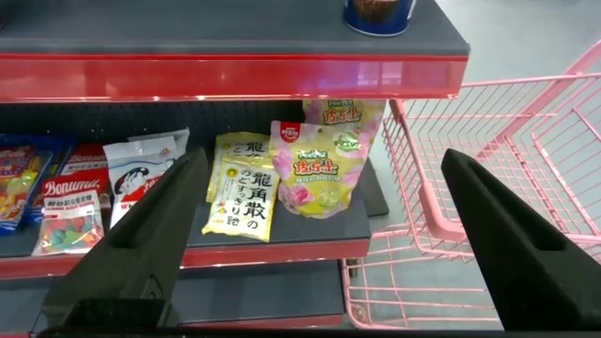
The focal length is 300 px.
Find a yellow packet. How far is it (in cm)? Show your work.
Position in the image: (240, 215)
Endpoints: (217, 193), (275, 202)
Size in the image = √((275 − 217)² + (202 − 193)²) = 59 px
Real size ≈ 11.9 cm
Depth = focal length × real size ÷ size in the image = 300 × 11.9 ÷ 59 = 60.5 cm
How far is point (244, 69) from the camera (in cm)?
26.2
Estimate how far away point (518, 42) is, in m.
2.232
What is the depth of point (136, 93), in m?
0.260
